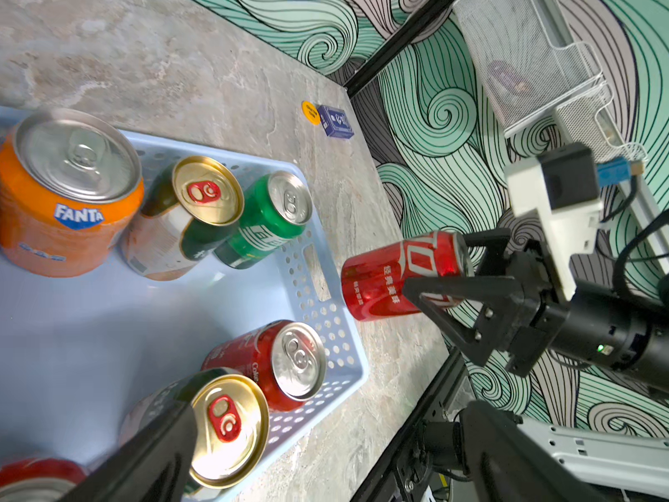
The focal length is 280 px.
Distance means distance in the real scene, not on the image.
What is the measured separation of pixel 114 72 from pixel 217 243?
9.85 inches

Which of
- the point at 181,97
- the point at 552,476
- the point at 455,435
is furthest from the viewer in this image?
the point at 455,435

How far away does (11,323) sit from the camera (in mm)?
184

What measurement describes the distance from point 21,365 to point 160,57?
0.354m

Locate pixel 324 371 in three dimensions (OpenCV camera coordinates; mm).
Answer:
(-8, 91, 225)

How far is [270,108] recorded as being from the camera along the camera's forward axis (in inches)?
19.55

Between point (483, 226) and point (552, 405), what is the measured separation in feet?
1.322

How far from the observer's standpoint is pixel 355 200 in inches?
23.76

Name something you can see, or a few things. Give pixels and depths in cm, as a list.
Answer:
- red can [392,278]: 25.1 cm

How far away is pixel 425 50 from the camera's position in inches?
27.90

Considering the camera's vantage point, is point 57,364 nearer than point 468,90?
Yes

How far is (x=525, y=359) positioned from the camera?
205 millimetres

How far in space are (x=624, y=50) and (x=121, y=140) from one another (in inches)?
30.43

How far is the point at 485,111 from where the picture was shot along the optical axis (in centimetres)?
65.2

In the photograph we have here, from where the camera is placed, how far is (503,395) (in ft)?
2.248

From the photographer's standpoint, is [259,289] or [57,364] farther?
[259,289]

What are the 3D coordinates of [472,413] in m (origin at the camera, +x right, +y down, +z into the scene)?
(0.045, 0.049, 0.092)

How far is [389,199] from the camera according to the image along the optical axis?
804 mm
